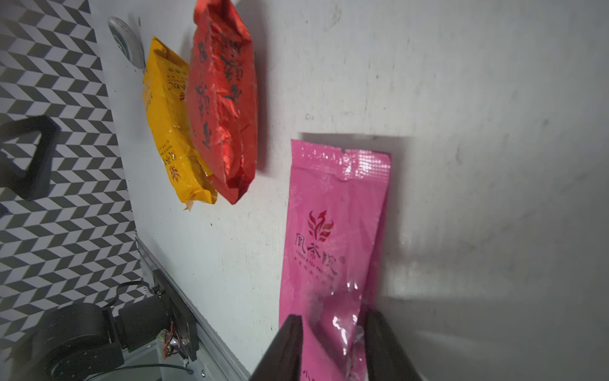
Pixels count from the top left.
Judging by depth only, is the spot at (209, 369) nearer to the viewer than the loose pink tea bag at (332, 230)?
no
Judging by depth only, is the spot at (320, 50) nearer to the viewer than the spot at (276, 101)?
yes
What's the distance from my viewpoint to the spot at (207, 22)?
That's 9.7 cm.
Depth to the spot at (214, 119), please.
Roughly 10.3 cm.
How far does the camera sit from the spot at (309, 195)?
Looks like 9.7 cm.
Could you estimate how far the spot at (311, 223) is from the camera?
Roughly 9.6 cm from the viewpoint.
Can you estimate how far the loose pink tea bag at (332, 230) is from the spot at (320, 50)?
Around 7.2 cm.
